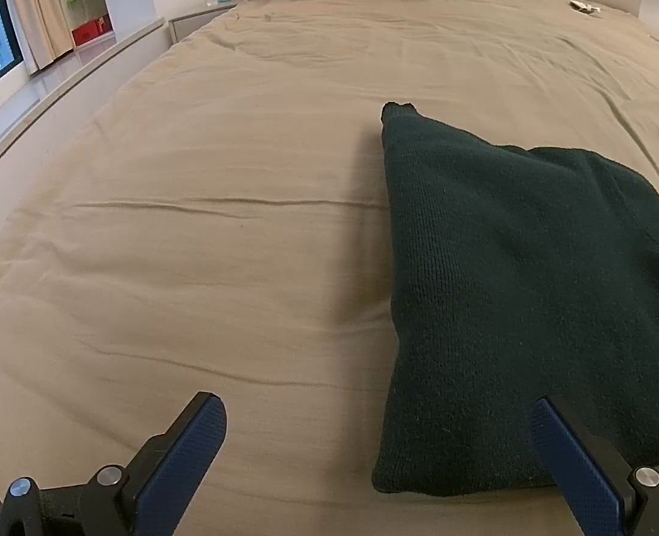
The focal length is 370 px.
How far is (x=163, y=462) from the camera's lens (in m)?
0.069

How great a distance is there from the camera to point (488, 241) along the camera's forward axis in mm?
195

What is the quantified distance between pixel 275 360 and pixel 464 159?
0.581 feet

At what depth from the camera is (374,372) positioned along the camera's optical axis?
175 mm

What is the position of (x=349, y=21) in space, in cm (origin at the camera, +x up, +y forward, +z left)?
(50.5, 64.0, -2.3)

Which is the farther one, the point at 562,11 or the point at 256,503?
the point at 562,11

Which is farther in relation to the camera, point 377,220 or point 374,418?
point 377,220

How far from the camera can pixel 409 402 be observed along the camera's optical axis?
0.148m

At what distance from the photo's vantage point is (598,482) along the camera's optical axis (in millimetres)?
52

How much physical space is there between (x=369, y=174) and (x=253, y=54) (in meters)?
0.407

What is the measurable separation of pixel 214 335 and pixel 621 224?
290 mm

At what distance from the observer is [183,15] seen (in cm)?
136.8

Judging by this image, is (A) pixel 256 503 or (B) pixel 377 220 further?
(B) pixel 377 220

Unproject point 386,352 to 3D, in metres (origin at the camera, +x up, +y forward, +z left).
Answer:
(-0.042, 0.182, -0.028)

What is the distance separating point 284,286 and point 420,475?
0.127 metres

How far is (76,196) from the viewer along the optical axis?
323 millimetres

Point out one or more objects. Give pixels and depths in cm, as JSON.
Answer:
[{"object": "dark green sweater", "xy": [539, 311], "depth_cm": 17.3}, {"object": "bed", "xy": [178, 263], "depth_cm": 23.8}]

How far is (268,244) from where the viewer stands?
0.239 m
